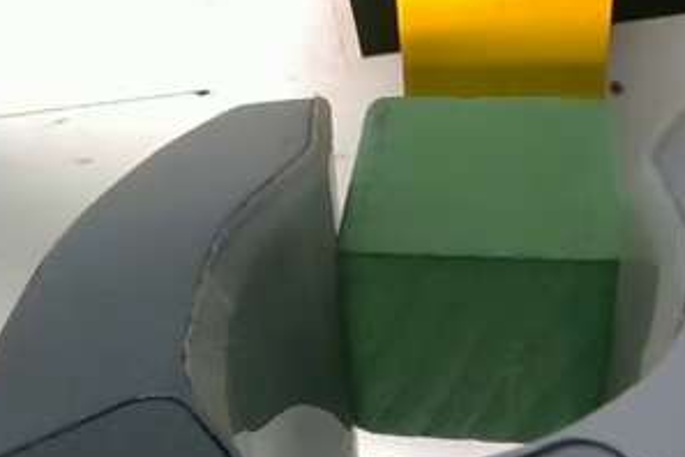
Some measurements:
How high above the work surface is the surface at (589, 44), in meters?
0.083 meters

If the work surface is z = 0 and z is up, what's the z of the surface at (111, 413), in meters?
0.195 meters

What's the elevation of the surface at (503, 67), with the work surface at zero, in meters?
0.082 meters

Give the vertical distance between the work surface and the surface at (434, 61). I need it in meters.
0.082 meters

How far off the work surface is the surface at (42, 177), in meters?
0.000 meters

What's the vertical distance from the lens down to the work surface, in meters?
0.242 meters

